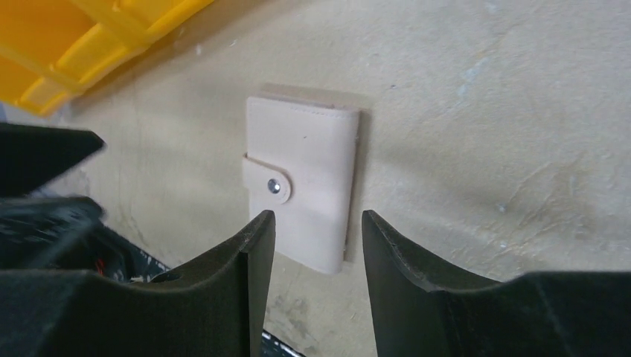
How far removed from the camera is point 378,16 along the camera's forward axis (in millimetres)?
161

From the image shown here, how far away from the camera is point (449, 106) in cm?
15.5

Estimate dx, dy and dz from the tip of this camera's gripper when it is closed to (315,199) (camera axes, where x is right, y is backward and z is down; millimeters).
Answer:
(-2, -49, -6)

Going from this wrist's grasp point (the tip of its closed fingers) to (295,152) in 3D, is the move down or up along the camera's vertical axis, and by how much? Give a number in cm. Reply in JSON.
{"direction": "up", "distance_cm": 3.5}

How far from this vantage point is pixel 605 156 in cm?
12.9

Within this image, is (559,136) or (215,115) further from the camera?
(215,115)

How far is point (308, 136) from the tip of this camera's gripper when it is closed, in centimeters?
5.8

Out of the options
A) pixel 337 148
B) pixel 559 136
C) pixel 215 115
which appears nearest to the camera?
pixel 559 136

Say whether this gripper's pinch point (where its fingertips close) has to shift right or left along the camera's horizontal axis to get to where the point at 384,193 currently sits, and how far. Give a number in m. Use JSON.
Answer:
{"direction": "right", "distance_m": 0.038}

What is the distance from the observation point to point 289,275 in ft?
0.828

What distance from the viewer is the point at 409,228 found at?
0.608 ft

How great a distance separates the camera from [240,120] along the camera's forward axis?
23.3cm

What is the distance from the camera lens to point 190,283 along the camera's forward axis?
2.61 inches

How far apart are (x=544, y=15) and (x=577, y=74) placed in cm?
2.7

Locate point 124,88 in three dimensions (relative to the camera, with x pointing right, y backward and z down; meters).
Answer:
(-0.187, -0.304, -0.091)

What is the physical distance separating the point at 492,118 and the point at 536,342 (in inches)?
5.26

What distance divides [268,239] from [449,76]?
11.2 centimetres

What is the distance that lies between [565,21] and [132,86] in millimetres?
321

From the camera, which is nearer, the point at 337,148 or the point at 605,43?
the point at 605,43

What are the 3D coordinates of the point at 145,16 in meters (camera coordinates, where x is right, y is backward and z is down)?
(-0.109, -0.198, -0.104)

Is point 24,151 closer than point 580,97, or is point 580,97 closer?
point 580,97

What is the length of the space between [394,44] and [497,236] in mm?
109

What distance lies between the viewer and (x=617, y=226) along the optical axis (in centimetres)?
13.3

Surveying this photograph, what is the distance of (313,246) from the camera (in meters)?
0.211

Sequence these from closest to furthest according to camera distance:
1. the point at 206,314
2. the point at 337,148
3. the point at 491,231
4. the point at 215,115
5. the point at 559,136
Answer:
the point at 206,314
the point at 559,136
the point at 491,231
the point at 337,148
the point at 215,115

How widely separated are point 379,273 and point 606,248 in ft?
0.356

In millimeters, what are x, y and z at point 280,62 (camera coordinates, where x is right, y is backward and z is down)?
(-25, -201, -76)
